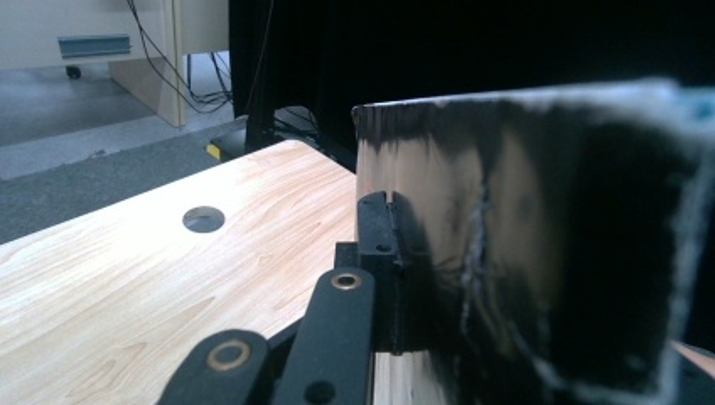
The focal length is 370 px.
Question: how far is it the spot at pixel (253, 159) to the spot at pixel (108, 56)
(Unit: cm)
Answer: I get 112.0 centimeters.

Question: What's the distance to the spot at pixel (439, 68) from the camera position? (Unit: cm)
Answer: 128.4 centimeters or so.

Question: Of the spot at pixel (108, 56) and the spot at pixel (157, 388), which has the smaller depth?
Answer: It looks like the spot at pixel (157, 388) is nearer.

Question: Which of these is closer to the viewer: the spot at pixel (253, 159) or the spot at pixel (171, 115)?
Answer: That would be the spot at pixel (253, 159).

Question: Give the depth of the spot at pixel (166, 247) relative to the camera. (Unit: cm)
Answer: It's about 41.3 centimeters away.

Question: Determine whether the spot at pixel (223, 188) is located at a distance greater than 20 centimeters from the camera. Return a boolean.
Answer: true

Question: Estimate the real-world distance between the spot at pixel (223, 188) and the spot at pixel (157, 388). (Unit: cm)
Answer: Roughly 27.6 centimeters in a straight line.

